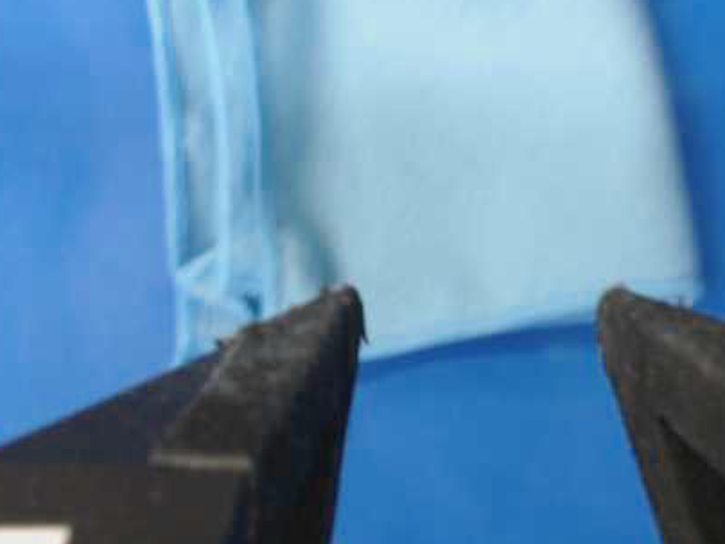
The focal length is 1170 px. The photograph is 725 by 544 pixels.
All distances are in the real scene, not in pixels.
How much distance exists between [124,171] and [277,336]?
0.25 m

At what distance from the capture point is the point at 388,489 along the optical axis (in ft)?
1.08

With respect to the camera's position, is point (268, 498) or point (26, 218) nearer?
point (268, 498)

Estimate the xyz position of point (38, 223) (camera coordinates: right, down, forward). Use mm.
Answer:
(-99, -15, 359)

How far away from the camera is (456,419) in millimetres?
332

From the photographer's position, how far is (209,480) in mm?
85

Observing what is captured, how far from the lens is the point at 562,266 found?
329 millimetres

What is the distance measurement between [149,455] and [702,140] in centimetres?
28.8

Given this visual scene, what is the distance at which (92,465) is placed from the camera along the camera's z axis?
0.09 metres

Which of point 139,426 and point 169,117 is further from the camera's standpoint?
point 169,117

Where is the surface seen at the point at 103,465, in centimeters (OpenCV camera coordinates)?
(-1.9, 1.4, 8.6)

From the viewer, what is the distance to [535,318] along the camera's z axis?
32.9 cm

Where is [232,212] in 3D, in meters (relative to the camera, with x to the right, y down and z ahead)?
(-0.036, -0.017, 0.328)

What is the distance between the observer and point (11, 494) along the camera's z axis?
8.2 cm

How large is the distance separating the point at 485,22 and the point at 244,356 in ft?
0.81

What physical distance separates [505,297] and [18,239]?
148mm

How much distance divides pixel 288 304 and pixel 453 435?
0.06 metres

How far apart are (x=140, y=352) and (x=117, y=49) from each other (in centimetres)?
9.9

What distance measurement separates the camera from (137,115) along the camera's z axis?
366mm

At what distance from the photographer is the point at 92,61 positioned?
37.2 centimetres

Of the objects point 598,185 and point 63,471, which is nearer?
point 63,471
